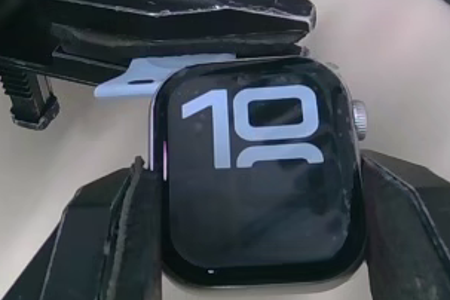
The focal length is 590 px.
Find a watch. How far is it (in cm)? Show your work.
Pixel: (262, 171)
Opposite edges: (251, 61), (266, 287)
Apparent span = sqrt((266 - 251)**2 + (287 - 61)**2) = 226 px
Actual span ~ 3.9 cm
Depth = focal length * actual span / apparent span = 590 * 3.9 / 226 = 10.2 cm
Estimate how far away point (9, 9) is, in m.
0.124
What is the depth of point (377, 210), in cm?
8.7
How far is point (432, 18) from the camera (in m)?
0.160
